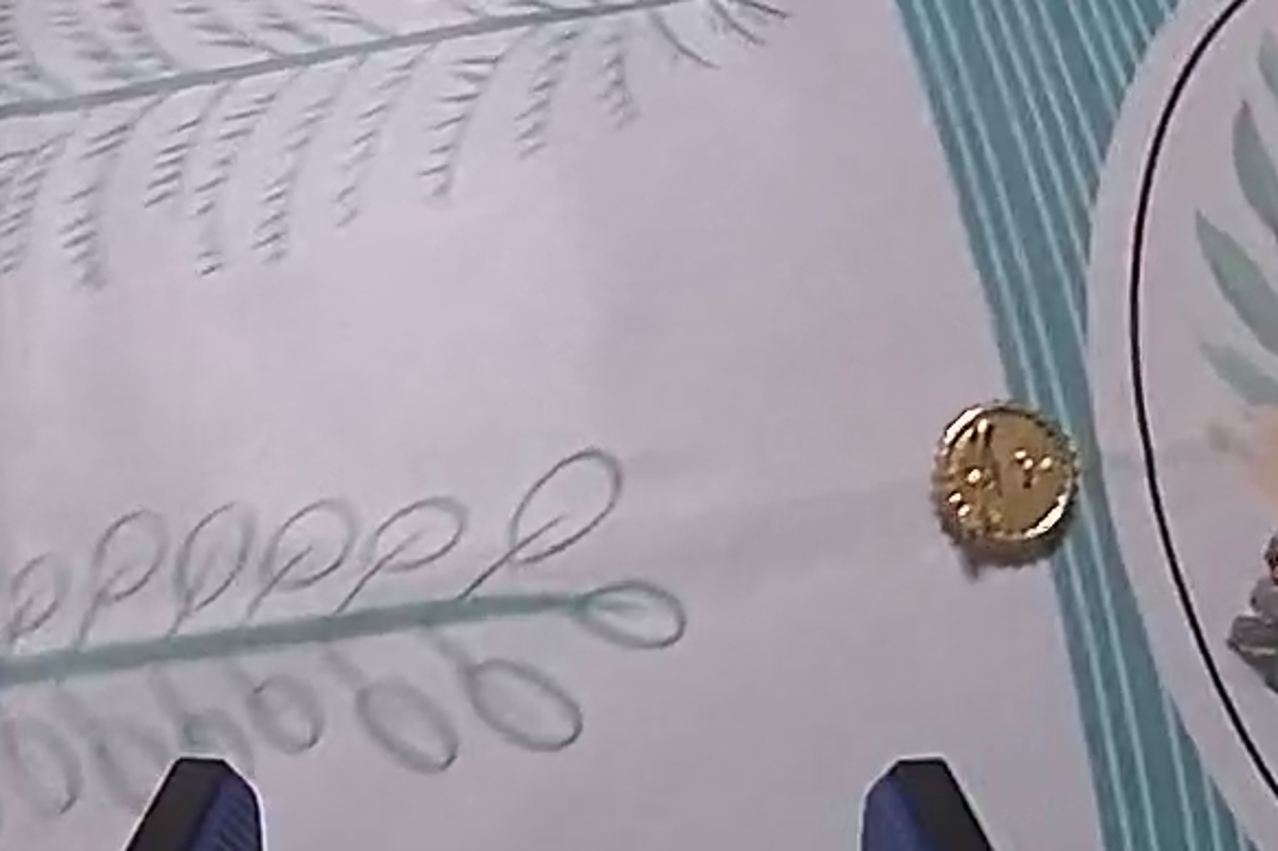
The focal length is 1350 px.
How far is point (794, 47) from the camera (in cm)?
19.4
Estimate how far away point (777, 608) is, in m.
0.17
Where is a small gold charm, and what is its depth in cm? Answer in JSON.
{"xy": [1009, 470], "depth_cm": 17.1}
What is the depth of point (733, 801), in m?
0.16
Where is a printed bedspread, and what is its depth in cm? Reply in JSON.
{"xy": [266, 64], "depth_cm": 19.4}
